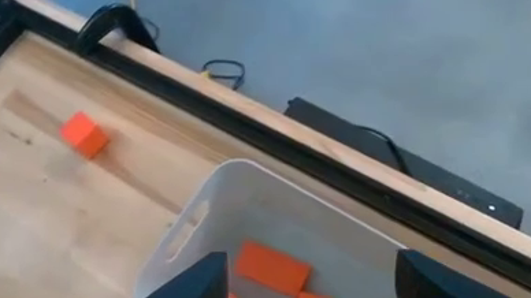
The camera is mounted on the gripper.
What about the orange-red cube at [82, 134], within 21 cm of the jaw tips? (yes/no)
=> no
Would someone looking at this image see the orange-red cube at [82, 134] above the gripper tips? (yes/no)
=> yes
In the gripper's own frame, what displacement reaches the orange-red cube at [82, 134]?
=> left by 20.3 cm, down by 4.5 cm, forward by 33.6 cm
